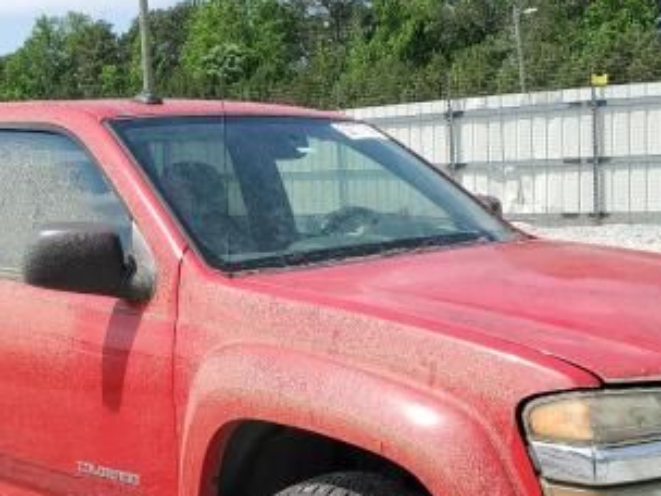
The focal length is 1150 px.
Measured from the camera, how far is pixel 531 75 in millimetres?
27213

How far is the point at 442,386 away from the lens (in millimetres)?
2600

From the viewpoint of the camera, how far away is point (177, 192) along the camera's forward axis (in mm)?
3541

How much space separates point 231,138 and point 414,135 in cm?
2049

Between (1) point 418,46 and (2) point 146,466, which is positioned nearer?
(2) point 146,466

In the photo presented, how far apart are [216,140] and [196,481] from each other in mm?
1304

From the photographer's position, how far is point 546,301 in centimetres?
295

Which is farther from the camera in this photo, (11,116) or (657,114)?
(657,114)

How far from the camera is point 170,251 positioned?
3318mm

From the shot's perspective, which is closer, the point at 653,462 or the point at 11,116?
the point at 653,462

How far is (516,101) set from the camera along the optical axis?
895 inches

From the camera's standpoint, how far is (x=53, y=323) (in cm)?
356

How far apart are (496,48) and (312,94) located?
31.9 metres

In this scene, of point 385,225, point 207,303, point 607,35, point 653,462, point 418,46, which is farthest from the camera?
point 418,46

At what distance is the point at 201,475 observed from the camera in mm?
3075

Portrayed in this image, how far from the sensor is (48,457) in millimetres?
3612

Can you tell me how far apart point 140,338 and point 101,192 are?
59 cm

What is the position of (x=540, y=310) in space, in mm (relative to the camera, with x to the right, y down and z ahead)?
(522, 155, 2859)

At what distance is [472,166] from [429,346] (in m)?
20.8

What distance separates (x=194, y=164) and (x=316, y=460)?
109 centimetres

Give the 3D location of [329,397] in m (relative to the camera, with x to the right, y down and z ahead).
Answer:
(0.00, 0.36, 2.77)

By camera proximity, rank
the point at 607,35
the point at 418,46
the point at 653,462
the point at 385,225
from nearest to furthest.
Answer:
the point at 653,462 → the point at 385,225 → the point at 607,35 → the point at 418,46

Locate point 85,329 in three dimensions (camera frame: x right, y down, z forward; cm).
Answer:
(-74, 25, 345)
